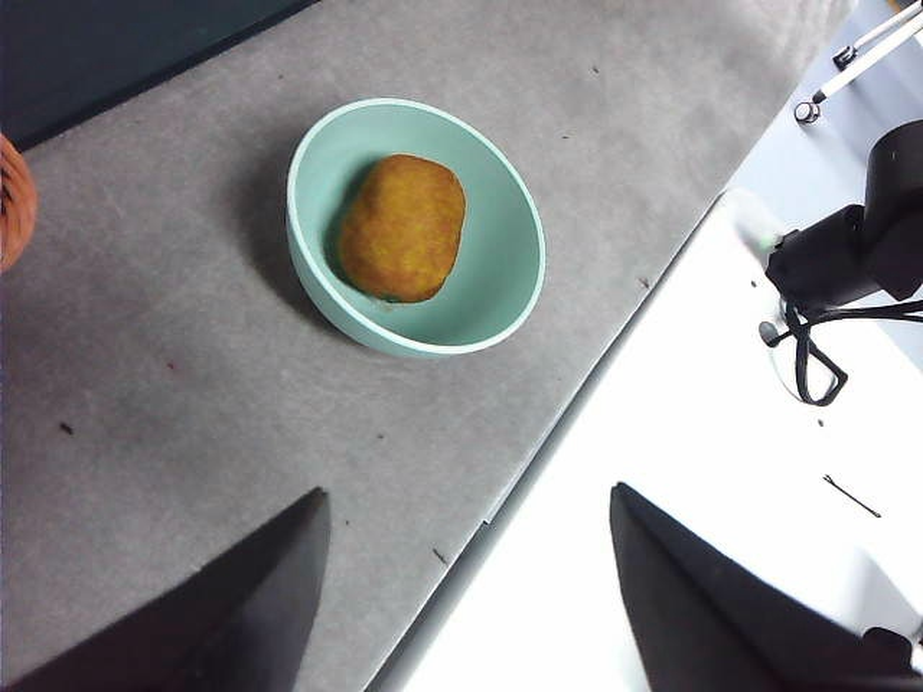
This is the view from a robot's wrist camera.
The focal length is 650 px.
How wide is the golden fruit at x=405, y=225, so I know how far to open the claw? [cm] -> 5.3
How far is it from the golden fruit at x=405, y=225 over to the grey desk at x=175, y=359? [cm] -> 11.0
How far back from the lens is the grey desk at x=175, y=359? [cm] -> 26.8
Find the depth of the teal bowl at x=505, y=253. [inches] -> 12.7
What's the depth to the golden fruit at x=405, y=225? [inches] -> 11.3
